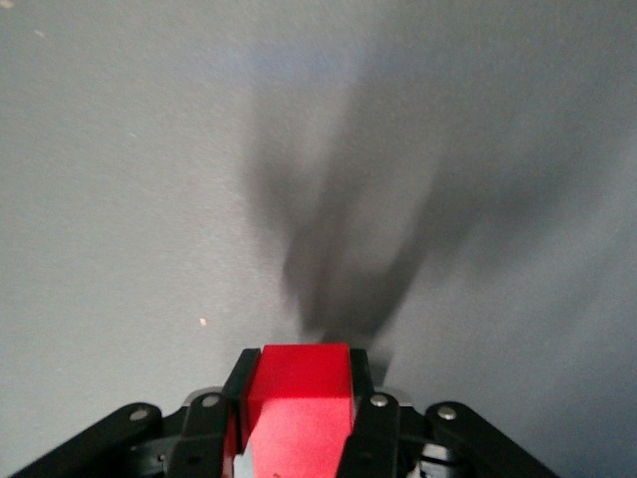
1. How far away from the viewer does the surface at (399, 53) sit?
Roughly 127mm from the viewpoint.
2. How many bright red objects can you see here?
Just one
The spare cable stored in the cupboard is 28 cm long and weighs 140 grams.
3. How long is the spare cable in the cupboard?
28 cm
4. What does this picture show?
A black gripper is holding a red block in front of a plain grey surface.
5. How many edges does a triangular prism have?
A triangular prism has nine edges.
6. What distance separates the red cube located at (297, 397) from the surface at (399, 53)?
Just about 118mm.
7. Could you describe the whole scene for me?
A plain grey surface fills most of the view, with soft dark shadows spreading across it and a few tiny pale specks. At the bottom edge, the black fingers of a gripper hold a red block between them.
